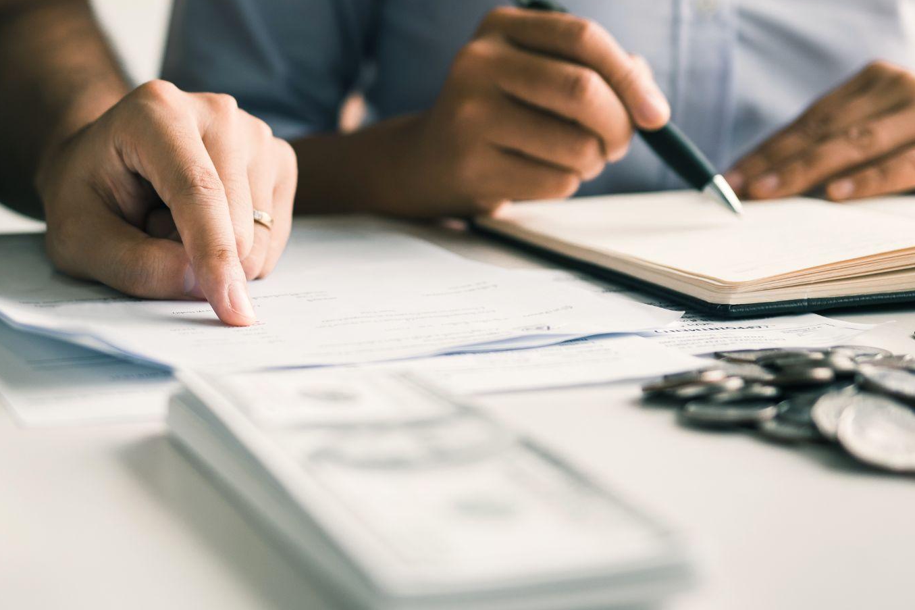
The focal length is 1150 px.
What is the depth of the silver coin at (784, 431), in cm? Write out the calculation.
Edge pixels: (757, 426), (819, 438)
Real size ≈ 2.4 cm
Size in pixels = √((819 − 757)² + (438 − 426)²) = 63 px
Distance = focal length × real size / size in pixels = 1150 × 2.4 / 63 = 43.8 cm
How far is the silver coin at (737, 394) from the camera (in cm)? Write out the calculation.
Edge pixels: (702, 399), (781, 395)
Real size ≈ 3.1 cm
Size in pixels = √((781 − 702)² + (399 − 395)²) = 79 px
Distance = focal length × real size / size in pixels = 1150 × 3.1 / 79 = 45.1 cm
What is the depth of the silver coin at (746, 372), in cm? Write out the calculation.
Edge pixels: (724, 370), (773, 374)
Real size ≈ 2.1 cm
Size in pixels = √((773 − 724)² + (374 − 370)²) = 49 px
Distance = focal length × real size / size in pixels = 1150 × 2.1 / 49 = 49.3 cm
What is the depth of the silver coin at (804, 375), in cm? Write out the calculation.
Edge pixels: (775, 376), (835, 376)
Real size ≈ 2.4 cm
Size in pixels = 835 − 775 = 60 px
Distance = focal length × real size / size in pixels = 1150 × 2.4 / 60 = 46.0 cm
